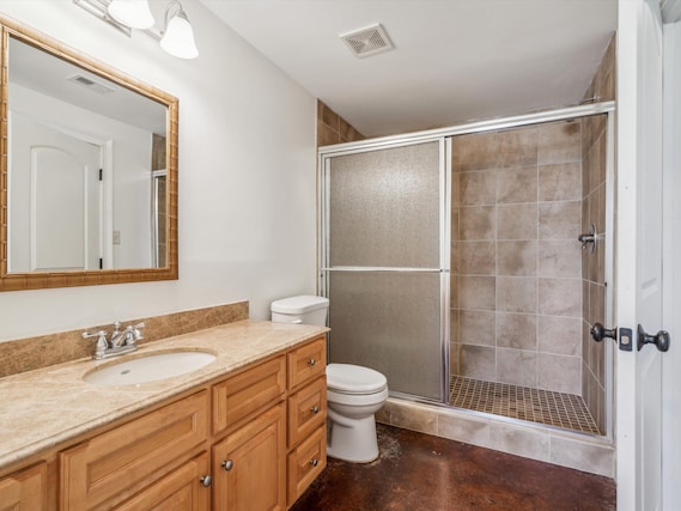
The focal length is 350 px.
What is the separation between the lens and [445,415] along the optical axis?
7.27ft

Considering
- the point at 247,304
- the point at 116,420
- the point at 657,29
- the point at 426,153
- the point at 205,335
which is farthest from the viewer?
the point at 426,153

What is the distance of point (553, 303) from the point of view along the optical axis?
2.79 metres

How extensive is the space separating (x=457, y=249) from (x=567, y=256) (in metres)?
0.82

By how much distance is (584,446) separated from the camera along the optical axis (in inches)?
74.7

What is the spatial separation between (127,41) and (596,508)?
9.45 ft

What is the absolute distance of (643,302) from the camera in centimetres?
93

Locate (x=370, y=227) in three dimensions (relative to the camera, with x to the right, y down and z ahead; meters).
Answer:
(0.21, -0.20, 2.49)

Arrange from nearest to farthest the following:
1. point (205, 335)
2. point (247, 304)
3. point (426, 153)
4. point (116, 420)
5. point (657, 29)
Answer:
point (116, 420) < point (657, 29) < point (205, 335) < point (247, 304) < point (426, 153)

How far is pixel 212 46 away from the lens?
175cm

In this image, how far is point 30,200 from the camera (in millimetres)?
1093

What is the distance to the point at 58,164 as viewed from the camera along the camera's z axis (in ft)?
3.79

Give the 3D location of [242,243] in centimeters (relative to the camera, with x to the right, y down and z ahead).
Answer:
(-55, -7, 195)

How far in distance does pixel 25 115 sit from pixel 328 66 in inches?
65.2

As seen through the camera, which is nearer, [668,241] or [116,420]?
[116,420]

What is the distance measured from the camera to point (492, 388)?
2.84 metres

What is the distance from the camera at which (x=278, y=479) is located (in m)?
1.34

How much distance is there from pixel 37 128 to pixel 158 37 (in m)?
0.66

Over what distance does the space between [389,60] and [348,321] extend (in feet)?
5.77

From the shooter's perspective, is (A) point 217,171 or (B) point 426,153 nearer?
(A) point 217,171

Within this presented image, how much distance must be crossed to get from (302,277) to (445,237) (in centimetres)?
102

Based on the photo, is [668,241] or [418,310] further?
[418,310]

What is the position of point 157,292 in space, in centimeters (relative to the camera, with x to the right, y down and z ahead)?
(-79, 16, 147)
